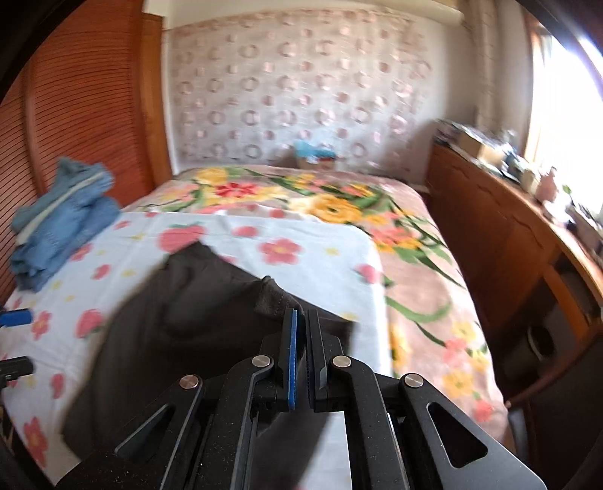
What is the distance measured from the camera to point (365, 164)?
1865 mm

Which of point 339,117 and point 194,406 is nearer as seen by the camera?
point 194,406

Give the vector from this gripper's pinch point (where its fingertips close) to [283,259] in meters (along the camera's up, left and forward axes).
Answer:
(0.034, 0.023, 0.187)

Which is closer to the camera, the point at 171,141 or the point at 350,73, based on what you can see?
the point at 350,73

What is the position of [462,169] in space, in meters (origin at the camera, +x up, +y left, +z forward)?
(0.607, -1.120, 1.247)

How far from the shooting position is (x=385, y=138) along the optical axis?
1.701 metres

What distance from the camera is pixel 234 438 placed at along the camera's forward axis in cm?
4.3

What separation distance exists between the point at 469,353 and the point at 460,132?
1.621m

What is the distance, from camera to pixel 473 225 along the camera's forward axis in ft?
3.851

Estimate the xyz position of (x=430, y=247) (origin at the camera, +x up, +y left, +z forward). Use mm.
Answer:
(38, -480, 766)

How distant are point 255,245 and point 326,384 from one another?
0.286 m

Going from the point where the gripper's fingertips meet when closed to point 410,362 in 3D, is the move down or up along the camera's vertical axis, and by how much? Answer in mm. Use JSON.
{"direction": "down", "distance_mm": 177}

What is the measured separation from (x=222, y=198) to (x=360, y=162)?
134.4 centimetres

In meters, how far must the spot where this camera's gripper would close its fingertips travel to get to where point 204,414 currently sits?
0.079

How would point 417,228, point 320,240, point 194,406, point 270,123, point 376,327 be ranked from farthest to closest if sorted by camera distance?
point 270,123
point 417,228
point 320,240
point 376,327
point 194,406

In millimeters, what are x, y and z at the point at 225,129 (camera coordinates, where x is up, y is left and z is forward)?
(1131, 655, 1778)

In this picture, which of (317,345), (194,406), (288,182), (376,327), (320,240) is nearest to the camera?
(194,406)

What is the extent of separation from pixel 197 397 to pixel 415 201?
1.301m

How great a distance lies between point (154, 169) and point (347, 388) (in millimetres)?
1521

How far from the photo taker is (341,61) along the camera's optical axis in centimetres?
133.9

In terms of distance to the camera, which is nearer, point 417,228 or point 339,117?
point 417,228

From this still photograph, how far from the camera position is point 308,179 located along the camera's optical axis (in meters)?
1.217

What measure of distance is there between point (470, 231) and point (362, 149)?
3.608ft

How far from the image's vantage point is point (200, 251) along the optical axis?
275 millimetres

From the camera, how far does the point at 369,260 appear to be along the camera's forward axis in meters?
0.319

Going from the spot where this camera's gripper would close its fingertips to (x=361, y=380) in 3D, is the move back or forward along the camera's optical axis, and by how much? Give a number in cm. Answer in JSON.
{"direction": "back", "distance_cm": 6.4}

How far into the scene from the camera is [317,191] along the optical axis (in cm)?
111.4
